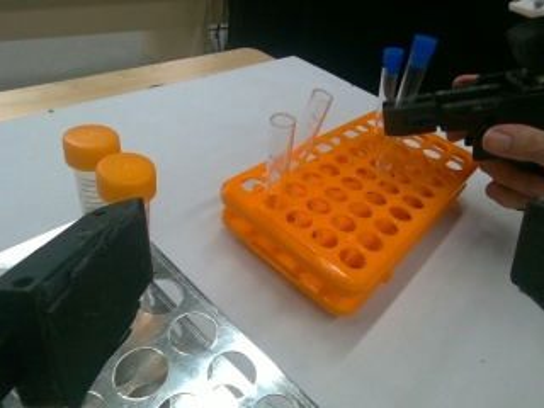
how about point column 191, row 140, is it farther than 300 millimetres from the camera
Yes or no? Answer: yes
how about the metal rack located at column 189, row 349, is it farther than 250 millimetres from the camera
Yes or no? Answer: no
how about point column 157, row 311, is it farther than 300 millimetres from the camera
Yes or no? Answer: no
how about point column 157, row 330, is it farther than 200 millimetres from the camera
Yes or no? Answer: no
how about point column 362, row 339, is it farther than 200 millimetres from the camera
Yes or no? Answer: yes
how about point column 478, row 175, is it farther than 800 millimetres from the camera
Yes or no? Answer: no
